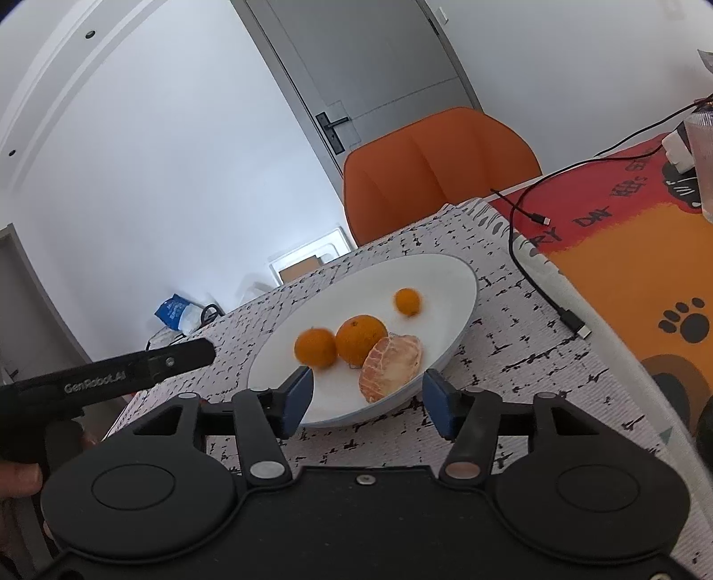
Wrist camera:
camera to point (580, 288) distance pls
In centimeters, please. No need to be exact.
I'd estimate 22 centimeters.
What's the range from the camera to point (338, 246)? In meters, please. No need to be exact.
Roughly 1.78 meters.
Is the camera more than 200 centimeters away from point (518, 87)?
No
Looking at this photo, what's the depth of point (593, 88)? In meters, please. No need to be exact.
That's 0.59 meters.
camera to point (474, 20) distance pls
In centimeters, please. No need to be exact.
Approximately 92 centimeters.
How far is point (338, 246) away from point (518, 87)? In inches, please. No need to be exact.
Just about 47 inches.
